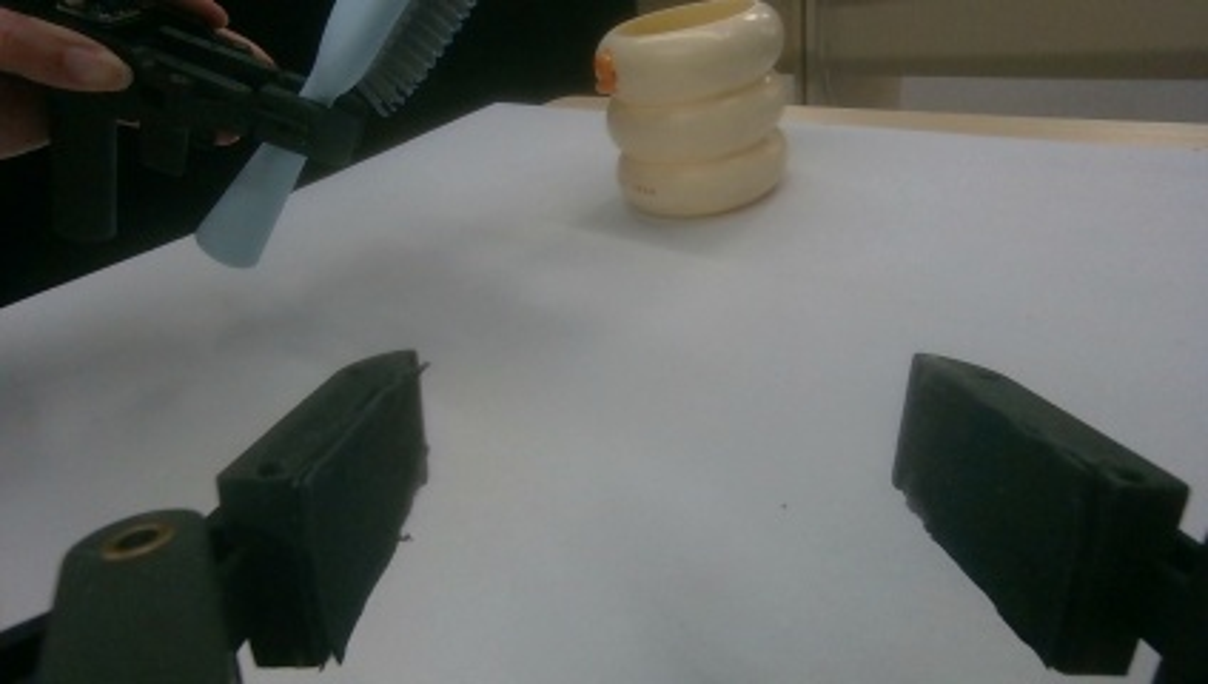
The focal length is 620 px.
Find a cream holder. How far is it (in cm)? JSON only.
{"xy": [685, 61], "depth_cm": 30.9}
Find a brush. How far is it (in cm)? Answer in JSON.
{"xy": [388, 35], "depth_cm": 25.7}
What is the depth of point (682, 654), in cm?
15.6
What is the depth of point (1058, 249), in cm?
26.9
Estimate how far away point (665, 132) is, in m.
0.332
